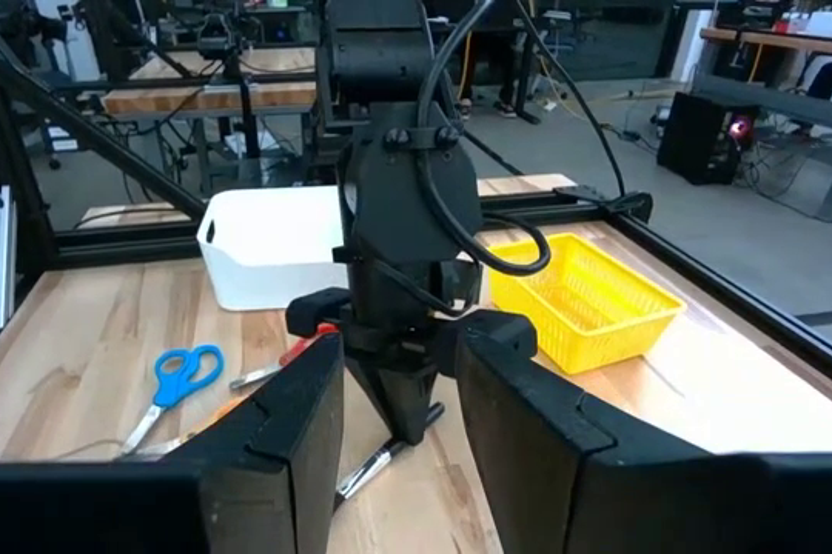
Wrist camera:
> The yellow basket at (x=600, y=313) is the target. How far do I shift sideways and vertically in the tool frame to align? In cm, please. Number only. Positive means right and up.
(22.1, -15.3)
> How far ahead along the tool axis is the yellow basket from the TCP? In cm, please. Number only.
34.9
